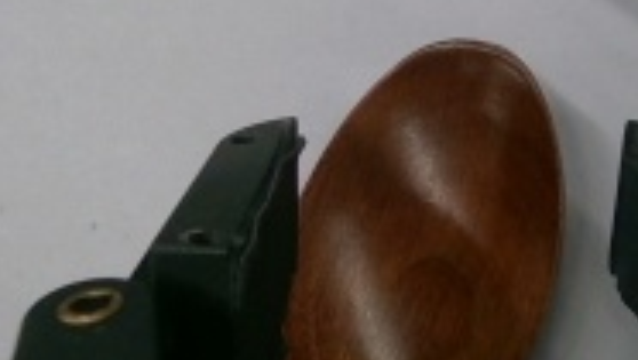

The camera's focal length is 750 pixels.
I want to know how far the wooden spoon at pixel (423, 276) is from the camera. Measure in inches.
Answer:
4.2 inches.
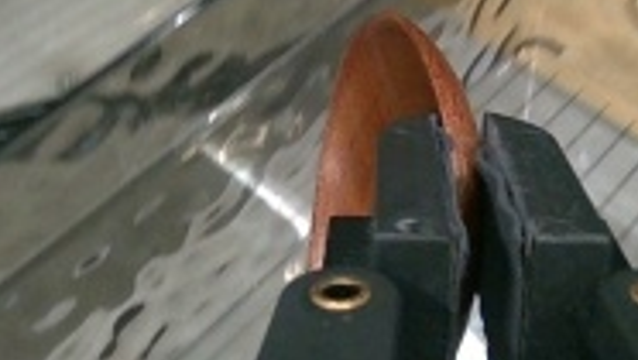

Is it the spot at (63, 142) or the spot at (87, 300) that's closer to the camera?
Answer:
The spot at (63, 142), by the look of it.
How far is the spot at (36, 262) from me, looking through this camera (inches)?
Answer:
Estimated at 7.5 inches.
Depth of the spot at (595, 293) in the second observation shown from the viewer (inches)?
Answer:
About 2.7 inches from the camera.
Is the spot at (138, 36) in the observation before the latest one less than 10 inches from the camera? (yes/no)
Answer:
yes
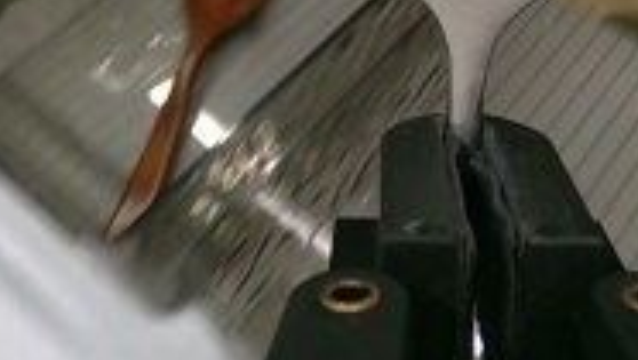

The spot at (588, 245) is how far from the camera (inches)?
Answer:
The depth is 2.8 inches.
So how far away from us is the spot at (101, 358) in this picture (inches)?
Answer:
Around 11.7 inches.
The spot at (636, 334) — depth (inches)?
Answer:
2.5 inches from the camera.
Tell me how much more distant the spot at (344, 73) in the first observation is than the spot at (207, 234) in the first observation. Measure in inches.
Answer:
2.8 inches more distance.
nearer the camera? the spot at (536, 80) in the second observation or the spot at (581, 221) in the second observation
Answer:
The spot at (581, 221) in the second observation is closer.
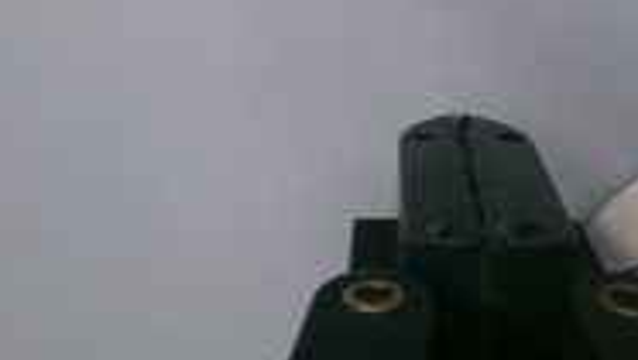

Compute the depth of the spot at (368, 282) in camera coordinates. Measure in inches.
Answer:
Close to 2.9 inches.
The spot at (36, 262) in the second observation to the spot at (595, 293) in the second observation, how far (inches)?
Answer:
That's roughly 6.0 inches.
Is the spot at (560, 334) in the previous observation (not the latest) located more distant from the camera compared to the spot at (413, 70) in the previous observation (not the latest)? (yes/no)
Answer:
no
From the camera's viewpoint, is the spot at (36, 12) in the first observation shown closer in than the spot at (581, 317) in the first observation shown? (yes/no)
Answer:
no
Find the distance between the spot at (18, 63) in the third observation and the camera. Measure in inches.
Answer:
Depth: 14.4 inches.
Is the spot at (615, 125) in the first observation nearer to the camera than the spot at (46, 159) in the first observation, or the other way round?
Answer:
Pretty sure it's the spot at (615, 125) in the first observation.
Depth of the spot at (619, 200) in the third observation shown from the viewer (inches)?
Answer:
Looks like 12.2 inches.
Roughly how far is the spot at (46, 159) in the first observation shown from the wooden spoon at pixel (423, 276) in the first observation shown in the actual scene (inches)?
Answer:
roughly 3.4 inches
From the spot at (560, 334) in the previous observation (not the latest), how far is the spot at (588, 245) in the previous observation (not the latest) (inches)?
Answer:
That's roughly 0.4 inches.
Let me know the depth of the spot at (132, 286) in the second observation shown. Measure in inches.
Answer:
About 8.7 inches.
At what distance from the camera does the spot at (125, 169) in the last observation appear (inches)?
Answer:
5.8 inches.
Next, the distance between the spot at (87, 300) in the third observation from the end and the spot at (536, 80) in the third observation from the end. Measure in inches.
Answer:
About 6.2 inches.
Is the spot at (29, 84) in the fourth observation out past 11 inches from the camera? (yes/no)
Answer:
no
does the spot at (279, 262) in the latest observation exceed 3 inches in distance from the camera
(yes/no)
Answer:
yes
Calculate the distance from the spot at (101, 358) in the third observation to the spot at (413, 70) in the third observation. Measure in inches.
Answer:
That's roughly 6.8 inches.
